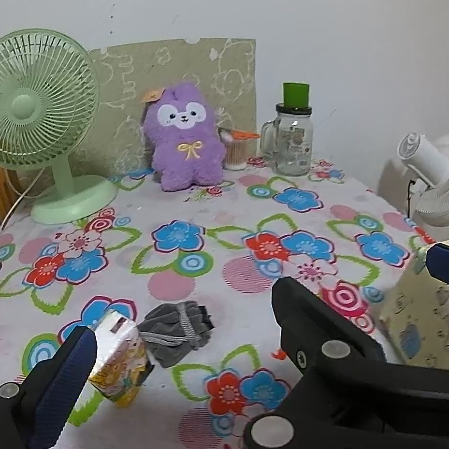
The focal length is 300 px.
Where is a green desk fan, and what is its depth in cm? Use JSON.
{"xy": [29, 114], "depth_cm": 32.0}
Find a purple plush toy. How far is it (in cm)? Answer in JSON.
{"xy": [186, 137], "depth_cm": 50.2}
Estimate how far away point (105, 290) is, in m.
0.326
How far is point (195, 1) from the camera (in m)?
0.449
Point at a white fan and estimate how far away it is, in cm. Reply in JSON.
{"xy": [445, 181], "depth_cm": 59.2}
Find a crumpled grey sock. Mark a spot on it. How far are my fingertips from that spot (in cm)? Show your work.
Where the fingertips would meet: at (200, 326), depth ≈ 13.1 cm
Crumpled grey sock: at (178, 331), depth ≈ 23.9 cm
Ahead = object depth - fingertip depth = 23.9 - 13.1 = 10.8 cm
Right of the fingertips ≈ -1.9 cm
Down from the fingertips ≈ 3.4 cm
Distance = √(ahead² + right² + down²) = √(10.8² + (-1.9)² + 3.4²) = 11.5 cm
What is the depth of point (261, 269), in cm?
34.1
